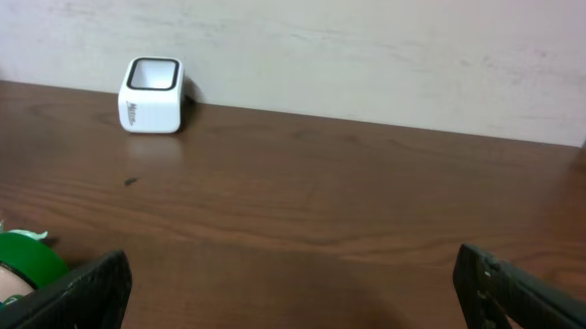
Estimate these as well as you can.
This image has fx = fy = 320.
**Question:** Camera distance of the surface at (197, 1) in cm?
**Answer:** 51.9 cm

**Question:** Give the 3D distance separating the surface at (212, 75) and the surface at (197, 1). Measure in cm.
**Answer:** 12.5 cm

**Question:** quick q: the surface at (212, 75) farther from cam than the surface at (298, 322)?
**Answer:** Yes

